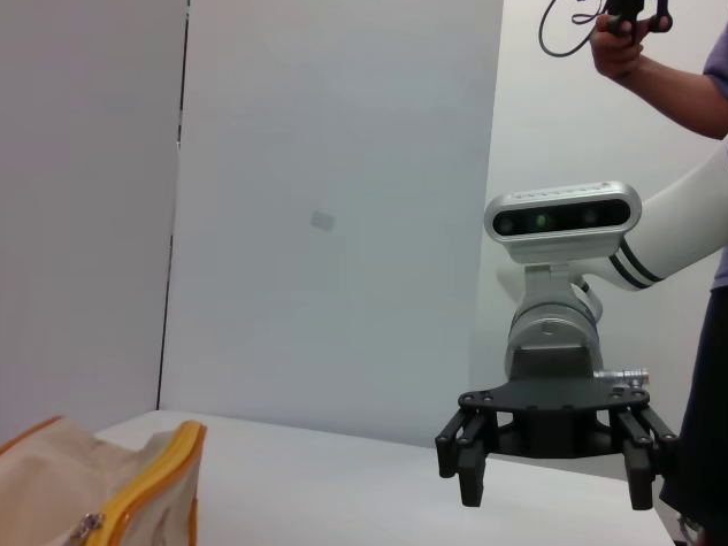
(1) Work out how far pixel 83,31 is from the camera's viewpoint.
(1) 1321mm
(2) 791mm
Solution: 2
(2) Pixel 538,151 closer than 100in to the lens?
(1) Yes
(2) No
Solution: 1
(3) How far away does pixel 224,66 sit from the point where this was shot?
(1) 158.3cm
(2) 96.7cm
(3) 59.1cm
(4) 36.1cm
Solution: 2
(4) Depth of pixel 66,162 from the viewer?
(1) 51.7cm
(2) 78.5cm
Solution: 2
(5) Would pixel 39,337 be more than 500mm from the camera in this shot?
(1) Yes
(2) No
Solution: 1
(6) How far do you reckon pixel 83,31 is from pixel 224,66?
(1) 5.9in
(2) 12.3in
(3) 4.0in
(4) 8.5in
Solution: 4
